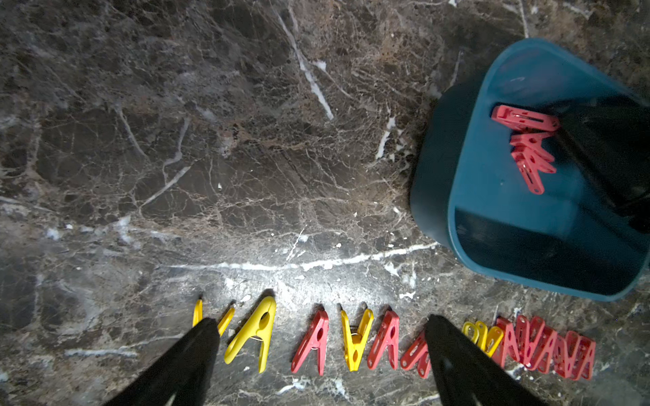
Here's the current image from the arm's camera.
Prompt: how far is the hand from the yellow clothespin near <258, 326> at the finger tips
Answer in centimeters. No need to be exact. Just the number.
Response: 12

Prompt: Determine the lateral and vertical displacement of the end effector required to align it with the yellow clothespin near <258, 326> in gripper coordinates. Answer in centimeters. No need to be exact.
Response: 5 left and 9 down

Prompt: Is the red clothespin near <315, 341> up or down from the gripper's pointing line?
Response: down

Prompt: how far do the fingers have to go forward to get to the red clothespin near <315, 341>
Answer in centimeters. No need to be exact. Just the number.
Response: 7

